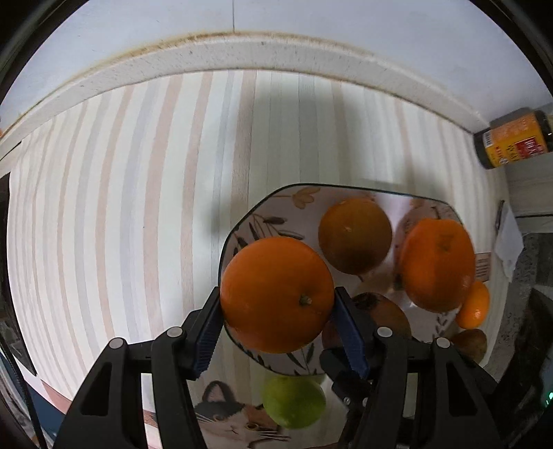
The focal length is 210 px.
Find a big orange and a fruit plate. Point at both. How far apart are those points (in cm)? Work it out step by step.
Big orange: pixel (277, 286), depth ≈ 10.0 cm
Fruit plate: pixel (292, 211), depth ≈ 15.9 cm
Gap in the image plane ≈ 4.4 cm
Depth gap = 15.9 - 10.0 = 5.9 cm
Total distance = √(gap in the image plane² + depth gap²) = √(4.4² + 5.9²) = 7.4 cm
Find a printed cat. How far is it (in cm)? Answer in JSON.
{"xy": [221, 407], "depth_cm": 16.6}
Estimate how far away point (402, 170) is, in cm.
19.1
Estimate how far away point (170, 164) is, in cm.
16.3
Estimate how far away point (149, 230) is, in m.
0.160
